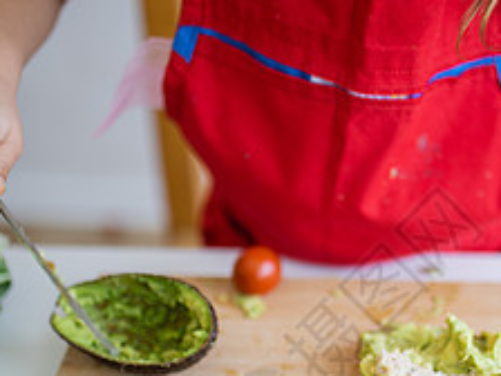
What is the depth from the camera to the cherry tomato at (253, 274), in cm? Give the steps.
Edge pixels: (232, 271), (282, 271)
True span parallel to the image plane ≈ 3.3 cm
Span in pixels = 282 - 232 = 50 px
Focal length ≈ 960 px
Distance = focal length * true span / span in pixels = 960 * 3.3 / 50 = 63.4 cm
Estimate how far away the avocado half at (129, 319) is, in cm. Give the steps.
Edge pixels: (48, 320), (217, 320)
True span parallel to the image plane ≈ 10.6 cm
Span in pixels = 217 - 48 = 169 px
Distance = focal length * true span / span in pixels = 960 * 10.6 / 169 = 60.2 cm
